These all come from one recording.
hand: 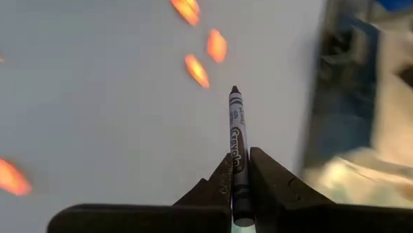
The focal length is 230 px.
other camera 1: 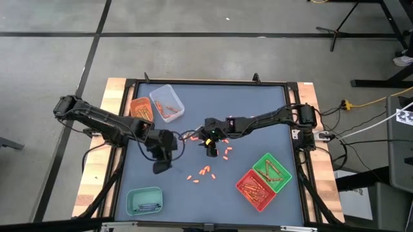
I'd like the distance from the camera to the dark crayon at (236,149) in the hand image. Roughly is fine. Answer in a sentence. The camera sees the dark crayon at (236,149) in the hand image at a depth of 0.10 metres.
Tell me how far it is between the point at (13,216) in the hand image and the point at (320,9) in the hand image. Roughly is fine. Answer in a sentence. The 3D distance between the point at (13,216) in the hand image and the point at (320,9) in the hand image comes to 0.44 metres.
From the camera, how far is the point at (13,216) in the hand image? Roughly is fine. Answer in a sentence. From the lens, the point at (13,216) in the hand image is about 0.17 metres away.
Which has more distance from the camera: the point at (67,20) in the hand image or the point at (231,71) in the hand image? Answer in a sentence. As for the point at (231,71) in the hand image and the point at (67,20) in the hand image, the farther away is the point at (231,71) in the hand image.
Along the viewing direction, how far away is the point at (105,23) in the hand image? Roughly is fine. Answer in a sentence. The distance from the camera to the point at (105,23) in the hand image is 0.20 metres.
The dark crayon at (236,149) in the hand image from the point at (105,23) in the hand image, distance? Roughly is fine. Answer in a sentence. Taking depth into account, the dark crayon at (236,149) in the hand image and the point at (105,23) in the hand image are 0.17 metres apart.
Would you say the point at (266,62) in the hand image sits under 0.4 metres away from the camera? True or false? true
